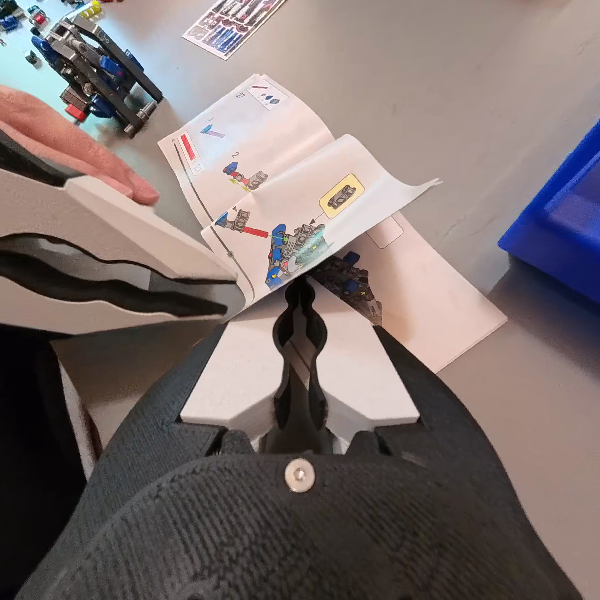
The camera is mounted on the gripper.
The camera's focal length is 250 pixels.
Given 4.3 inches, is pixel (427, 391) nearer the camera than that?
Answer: Yes.
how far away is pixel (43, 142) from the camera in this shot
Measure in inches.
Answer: The distance between the lens and pixel (43, 142) is 4 inches.
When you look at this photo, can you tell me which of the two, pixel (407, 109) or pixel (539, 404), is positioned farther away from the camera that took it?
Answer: Looking at pixel (407, 109) and pixel (539, 404), the one further back is pixel (407, 109).
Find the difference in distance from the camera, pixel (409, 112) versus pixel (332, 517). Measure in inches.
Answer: Depth-wise, pixel (409, 112) exceeds pixel (332, 517) by 5 inches.
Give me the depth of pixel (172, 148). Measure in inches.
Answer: Pixel (172, 148) lies at roughly 9 inches from the camera.
